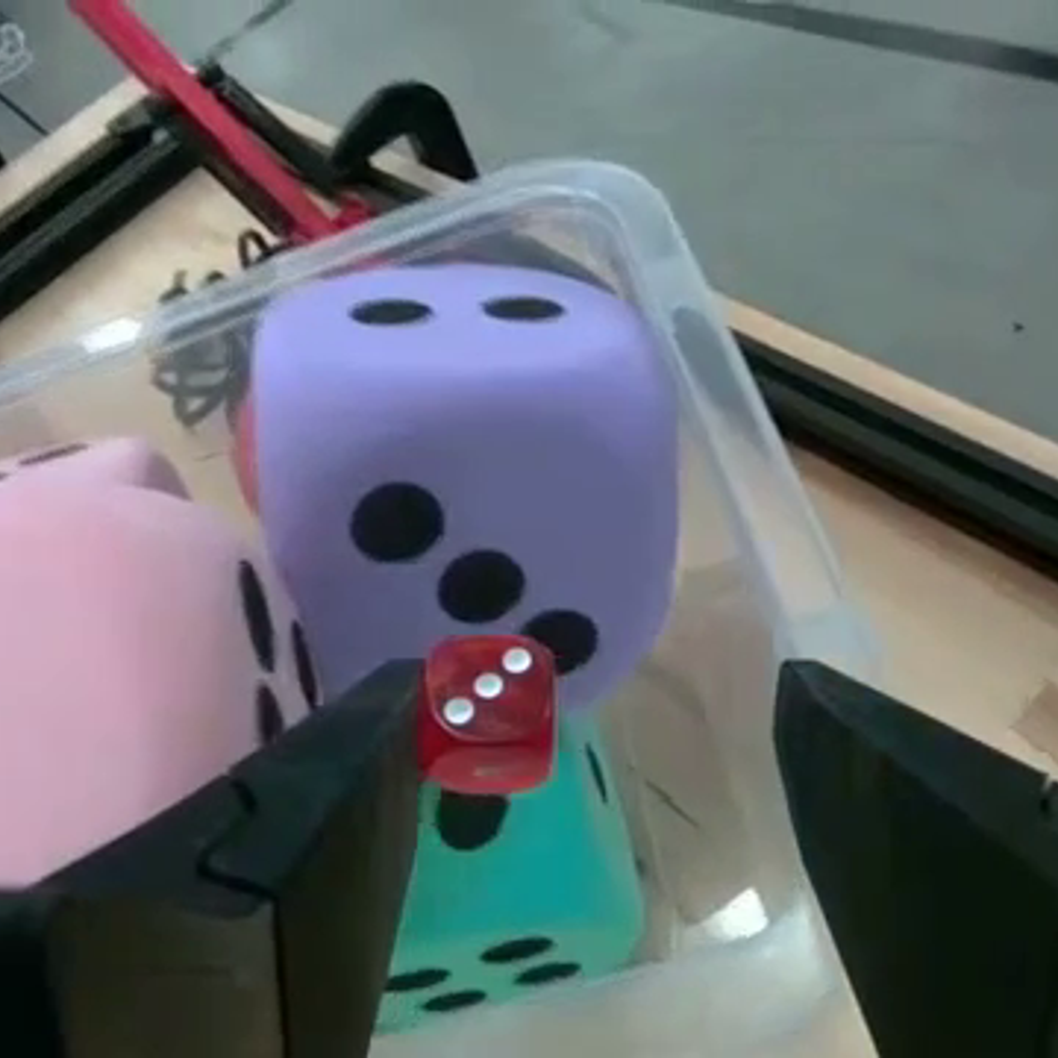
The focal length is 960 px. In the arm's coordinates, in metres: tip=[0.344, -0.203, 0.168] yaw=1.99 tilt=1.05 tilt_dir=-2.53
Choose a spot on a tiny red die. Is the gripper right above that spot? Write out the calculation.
Tiny red die: pixel (489, 715)
Where the gripper would land: (770, 1015)
Error right in the picture ≈ -0.012 m
Error up in the picture ≈ -0.002 m
Picture right, in the arm's axes = (cos(yaw), sin(yaw)) = (cos(1.99), sin(1.99)) = (-0.407, 0.913)
Picture up, in the arm's axes = (-sin(yaw), cos(yaw)) = (-0.913, -0.407)
Move = error right · picture right + error up · picture up = -0.012 · (-0.407, 0.913) + (-0.002) · (-0.913, -0.407) = (0.007, -0.010) m
Goal = tip + move = (0.344, -0.203) + (0.007, -0.010) = (0.351, -0.213) m
Distance to move = √(0.007² + (-0.010)²) = 0.012 m
Lined up (within 0.02 m)? 0.012 < 0.02, so yes
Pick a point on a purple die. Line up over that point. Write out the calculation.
Purple die: pixel (456, 442)
Where the gripper would land: (770, 1015)
Error right in the picture ≈ -0.027 m
Error up in the picture ≈ 0.062 m
Picture right, in the arm's axes = (cos(yaw), sin(yaw)) = (cos(1.99), sin(1.99)) = (-0.407, 0.913)
Picture up, in the arm's axes = (-sin(yaw), cos(yaw)) = (-0.913, -0.407)
Move = error right · picture right + error up · picture up = -0.027 · (-0.407, 0.913) + 0.062 · (-0.913, -0.407) = (-0.046, -0.050) m
Goal = tip + move = (0.344, -0.203) + (-0.046, -0.050) = (0.298, -0.253) m
Distance to move = √((-0.046)² + (-0.050)²) = 0.068 m
Already lined up (within 0.02 m)? 0.068 ≥ 0.02, so no
